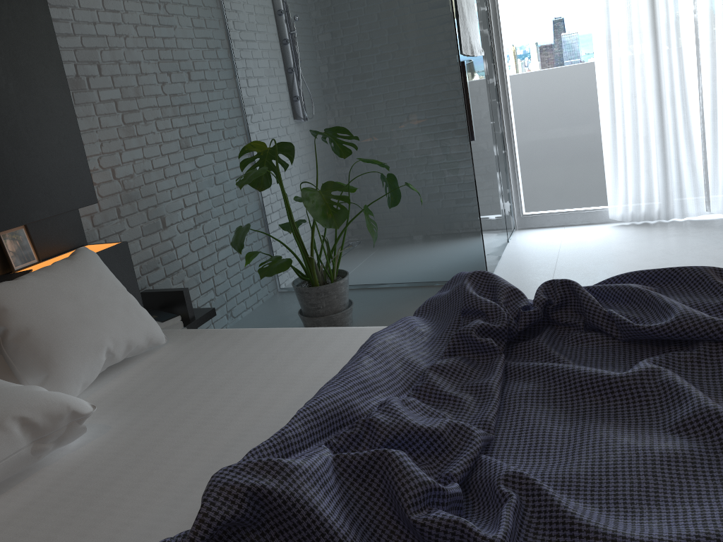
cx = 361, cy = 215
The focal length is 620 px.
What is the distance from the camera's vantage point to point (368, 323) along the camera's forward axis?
3.31 m

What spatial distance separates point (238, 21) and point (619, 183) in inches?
109

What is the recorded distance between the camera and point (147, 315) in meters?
2.16

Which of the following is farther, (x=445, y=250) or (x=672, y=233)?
(x=672, y=233)

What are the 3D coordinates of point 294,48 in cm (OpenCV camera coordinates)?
(-40, -99, 371)

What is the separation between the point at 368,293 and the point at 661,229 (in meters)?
1.99

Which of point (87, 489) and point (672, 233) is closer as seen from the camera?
point (87, 489)

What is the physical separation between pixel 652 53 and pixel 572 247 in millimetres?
1360

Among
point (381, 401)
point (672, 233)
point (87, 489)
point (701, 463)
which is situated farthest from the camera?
point (672, 233)

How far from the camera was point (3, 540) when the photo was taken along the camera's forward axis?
126 centimetres

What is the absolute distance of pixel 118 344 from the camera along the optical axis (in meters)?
1.99

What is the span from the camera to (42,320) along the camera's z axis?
1.86m

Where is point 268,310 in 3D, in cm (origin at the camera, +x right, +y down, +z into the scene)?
(-57, 58, 380)

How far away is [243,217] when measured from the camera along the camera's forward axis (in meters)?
3.84

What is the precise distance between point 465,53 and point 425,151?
0.59m

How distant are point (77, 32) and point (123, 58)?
276 mm

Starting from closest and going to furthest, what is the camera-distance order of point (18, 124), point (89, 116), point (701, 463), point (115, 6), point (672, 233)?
point (701, 463) < point (18, 124) < point (89, 116) < point (115, 6) < point (672, 233)

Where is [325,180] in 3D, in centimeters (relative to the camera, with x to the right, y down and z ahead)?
(-22, -22, 384)

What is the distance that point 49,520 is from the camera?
51.1 inches

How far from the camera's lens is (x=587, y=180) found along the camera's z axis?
14.8 feet

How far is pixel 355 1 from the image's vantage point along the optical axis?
3.51 meters

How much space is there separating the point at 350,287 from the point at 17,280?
2.29 m

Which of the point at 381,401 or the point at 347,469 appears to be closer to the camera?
the point at 347,469
